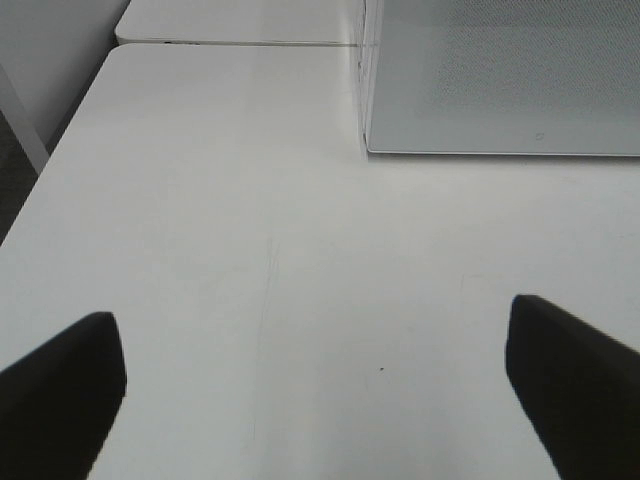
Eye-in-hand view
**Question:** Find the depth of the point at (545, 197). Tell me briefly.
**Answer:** The range from the camera to the point at (545, 197) is 49.8 centimeters.

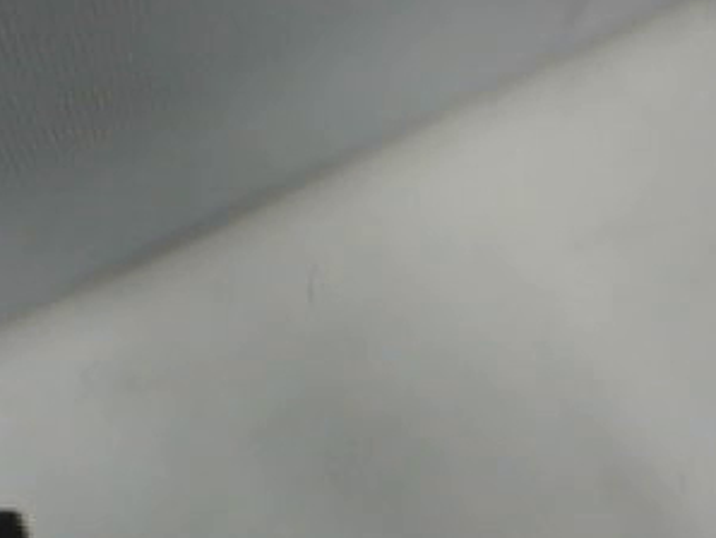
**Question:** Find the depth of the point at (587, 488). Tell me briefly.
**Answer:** The range from the camera to the point at (587, 488) is 27.4 centimeters.

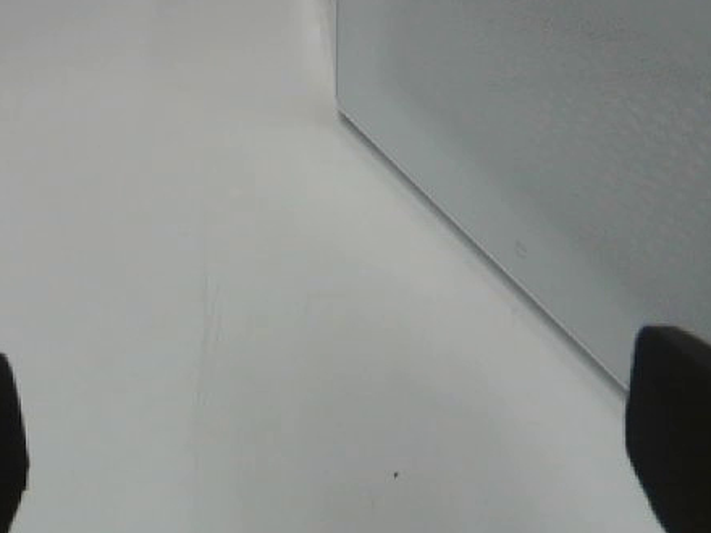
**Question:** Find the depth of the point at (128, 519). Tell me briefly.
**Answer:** The range from the camera to the point at (128, 519) is 38.5 centimeters.

